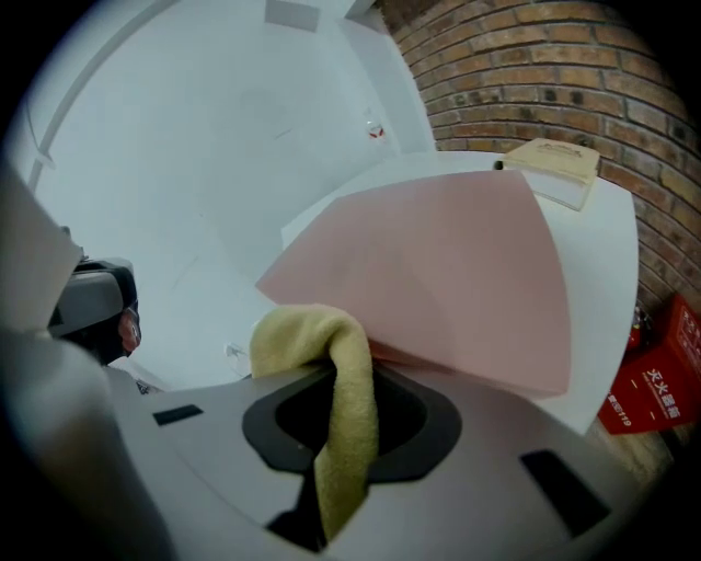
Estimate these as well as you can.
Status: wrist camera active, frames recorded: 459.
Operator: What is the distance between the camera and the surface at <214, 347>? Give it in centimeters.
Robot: 85.5 centimeters
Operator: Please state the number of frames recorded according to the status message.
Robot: The status message reports 459 recorded frames.
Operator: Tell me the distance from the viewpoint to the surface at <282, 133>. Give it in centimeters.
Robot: 51.0 centimeters
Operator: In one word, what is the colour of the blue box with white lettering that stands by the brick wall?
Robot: Red
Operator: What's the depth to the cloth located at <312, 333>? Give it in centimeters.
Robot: 9.3 centimeters
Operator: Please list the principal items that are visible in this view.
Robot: Cloth, pink board, table, cream box, fire extinguisher box, brick wall
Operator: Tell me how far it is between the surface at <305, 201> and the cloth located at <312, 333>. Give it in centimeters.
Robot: 73.6 centimeters
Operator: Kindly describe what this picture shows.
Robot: A wide-angle view from a gripper shows a yellowish cloth hanging in front of a pink surface on a white table, with a brick wall behind it.
